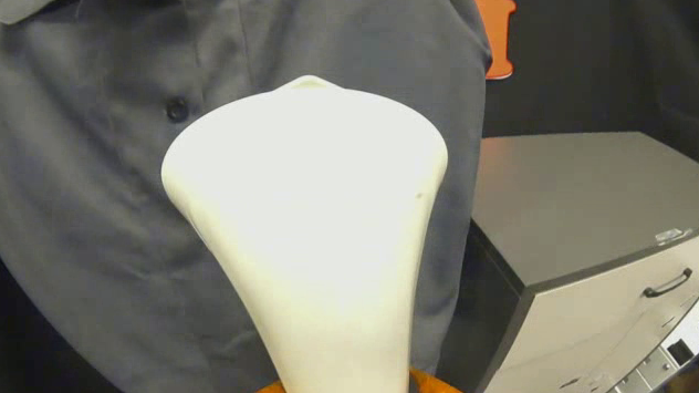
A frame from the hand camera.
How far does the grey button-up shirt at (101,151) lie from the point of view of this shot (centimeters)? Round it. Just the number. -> 22
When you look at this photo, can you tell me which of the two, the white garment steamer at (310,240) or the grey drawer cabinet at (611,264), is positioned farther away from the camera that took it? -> grey drawer cabinet
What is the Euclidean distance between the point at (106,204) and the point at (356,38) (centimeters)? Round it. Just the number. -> 23
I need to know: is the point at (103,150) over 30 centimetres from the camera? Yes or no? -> No.
